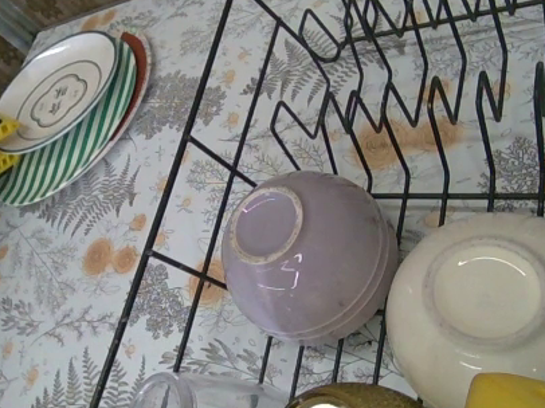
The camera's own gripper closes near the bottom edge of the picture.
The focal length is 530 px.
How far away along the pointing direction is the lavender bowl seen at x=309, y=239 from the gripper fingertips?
7.4 in.

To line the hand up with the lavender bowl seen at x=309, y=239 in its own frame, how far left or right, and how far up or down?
Right: 2.5 in; down: 2.8 in.

